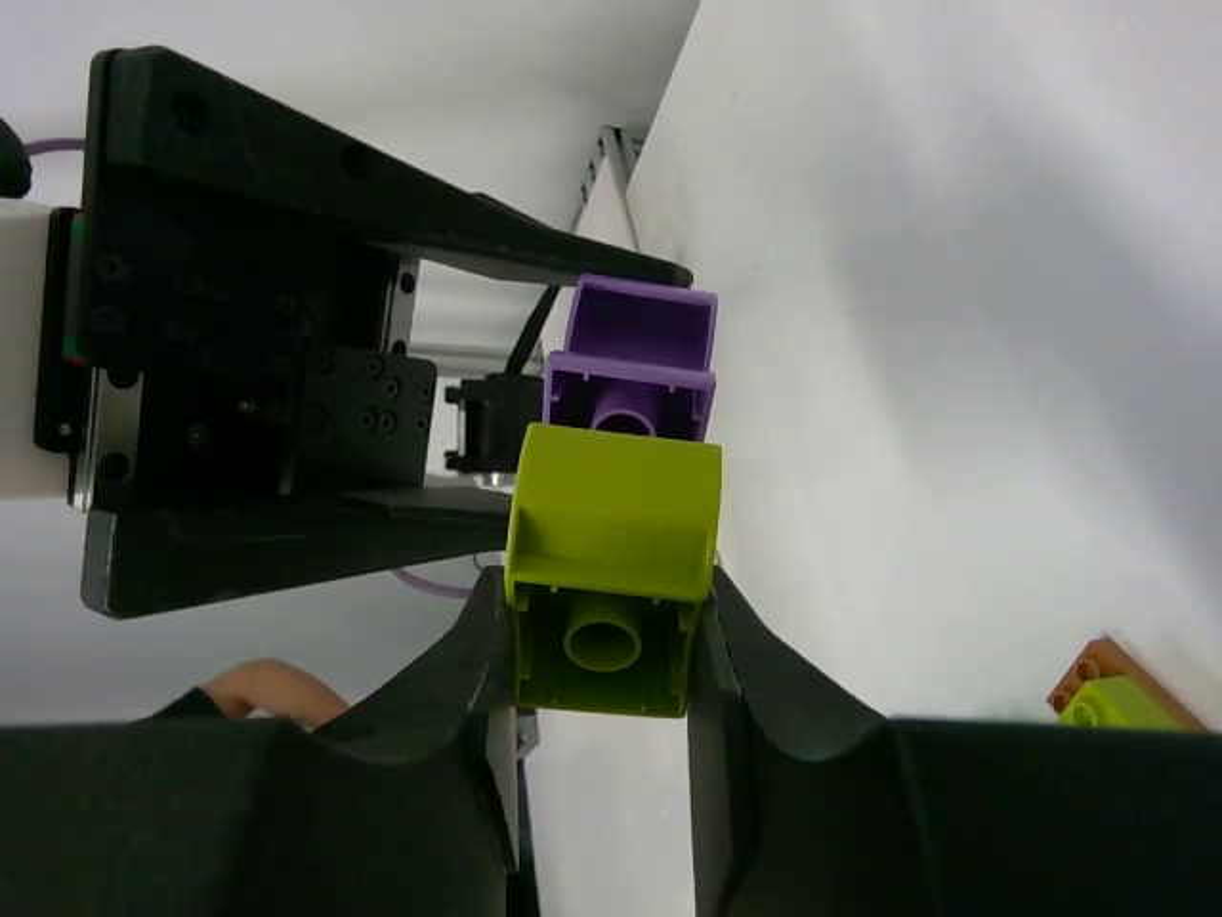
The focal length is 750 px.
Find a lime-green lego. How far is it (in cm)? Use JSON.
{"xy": [613, 516], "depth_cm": 11.5}
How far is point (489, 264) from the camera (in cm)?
18.3
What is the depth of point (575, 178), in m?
0.81
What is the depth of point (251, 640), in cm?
160.2
